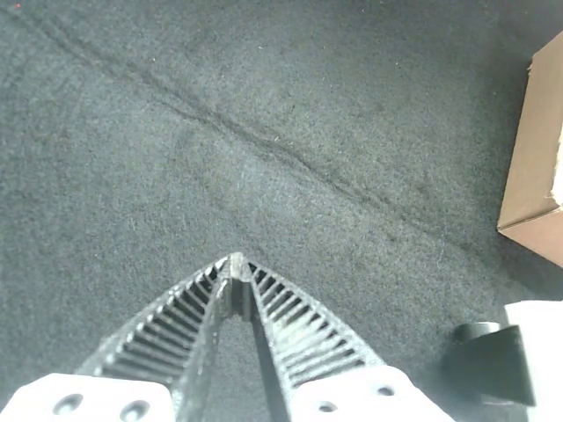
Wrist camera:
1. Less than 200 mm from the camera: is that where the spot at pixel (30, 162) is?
yes
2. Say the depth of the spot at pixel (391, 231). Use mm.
178 mm
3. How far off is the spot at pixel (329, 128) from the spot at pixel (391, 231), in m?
0.056 m
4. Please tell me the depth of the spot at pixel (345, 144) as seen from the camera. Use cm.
18.8 cm
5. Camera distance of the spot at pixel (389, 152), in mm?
194 mm
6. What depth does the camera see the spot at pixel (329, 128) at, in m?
0.189 m
